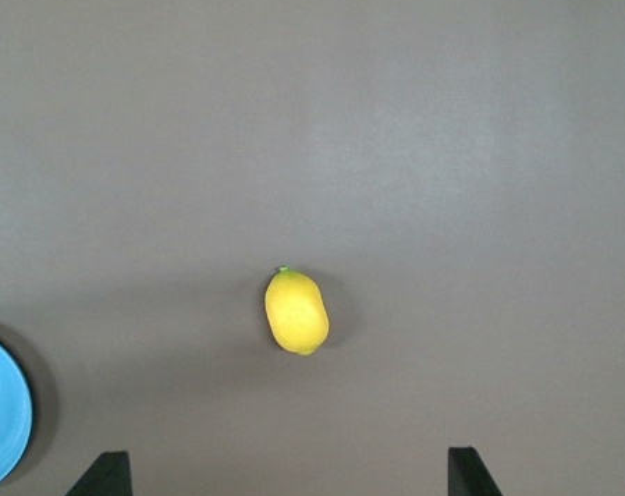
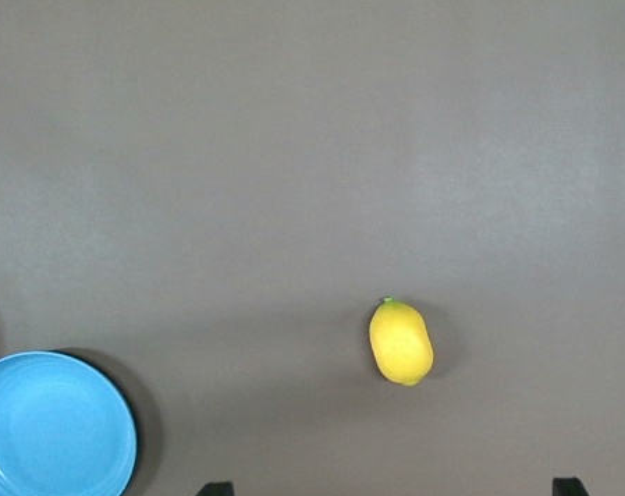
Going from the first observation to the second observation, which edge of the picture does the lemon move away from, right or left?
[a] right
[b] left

b

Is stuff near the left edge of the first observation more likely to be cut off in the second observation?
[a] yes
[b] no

b

